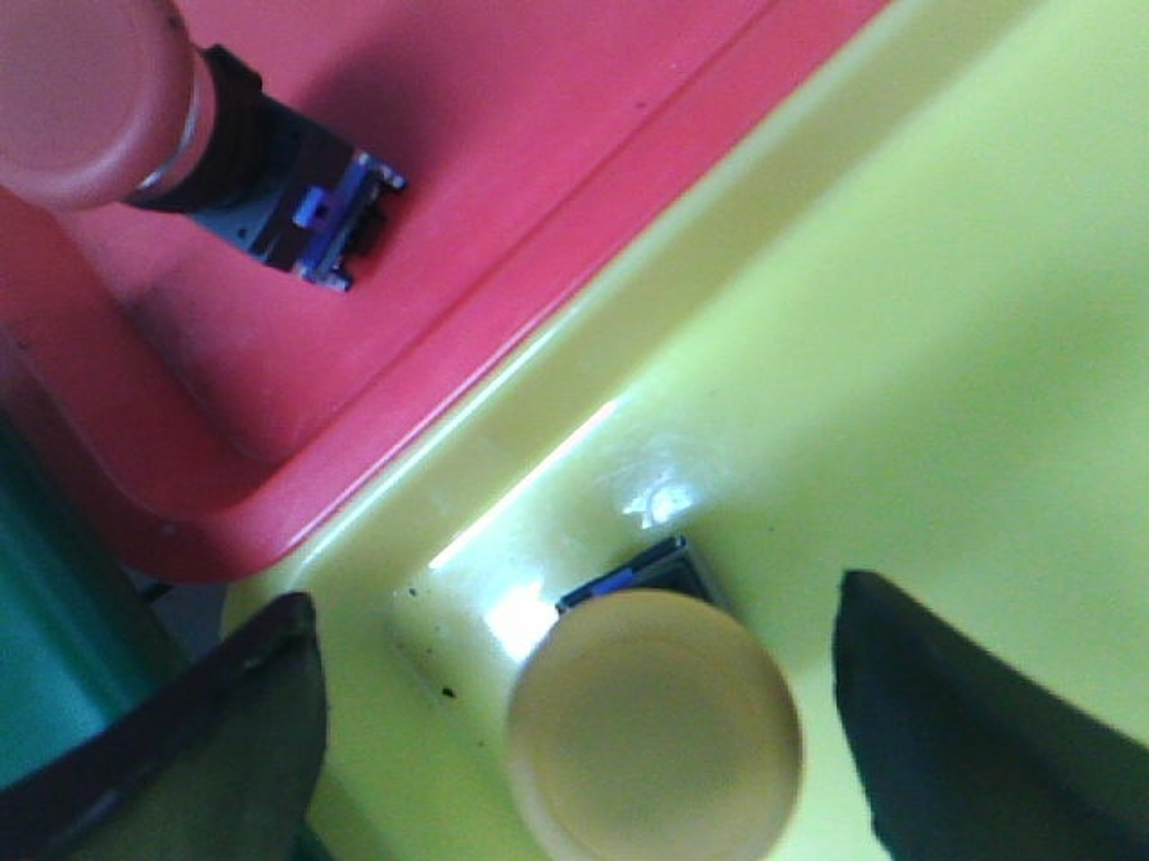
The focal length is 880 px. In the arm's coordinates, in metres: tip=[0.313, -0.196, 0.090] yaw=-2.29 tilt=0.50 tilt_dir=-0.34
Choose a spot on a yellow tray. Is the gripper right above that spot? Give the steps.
Yellow tray: pixel (868, 357)
Where the gripper would land: (591, 652)
Gap right in the image ≈ 0.045 m
Gap up in the image ≈ 0.047 m
Image right, in the arm's axes = (cos(yaw), sin(yaw)) = (cos(-2.29), sin(-2.29)) = (-0.659, -0.752)
Image up, in the arm's axes = (-sin(yaw), cos(yaw)) = (0.752, -0.659)
Move = gap right × image right + gap up × image up = 0.045 × (-0.659, -0.752) + 0.047 × (0.752, -0.659) = (0.006, -0.065) m
Goal = tip + move = (0.313, -0.196) + (0.006, -0.065) = (0.319, -0.261) m
Distance to move = √(0.006² + (-0.065)²) = 0.065 m
Lined up (within 0.02 m)? 0.065 ≥ 0.02, so no
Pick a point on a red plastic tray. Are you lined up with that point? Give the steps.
Red plastic tray: pixel (209, 399)
Where the gripper would land: (591, 652)
Gap right in the image ≈ -0.106 m
Gap up in the image ≈ 0.047 m
Image right, in the arm's axes = (cos(yaw), sin(yaw)) = (cos(-2.29), sin(-2.29)) = (-0.659, -0.752)
Image up, in the arm's axes = (-sin(yaw), cos(yaw)) = (0.752, -0.659)
Move = gap right × image right + gap up × image up = -0.106 × (-0.659, -0.752) + 0.047 × (0.752, -0.659) = (0.105, 0.049) m
Goal = tip + move = (0.313, -0.196) + (0.105, 0.049) = (0.418, -0.147) m
Distance to move = √(0.105² + 0.049²) = 0.116 m
Lined up (within 0.02 m)? 0.116 ≥ 0.02, so no
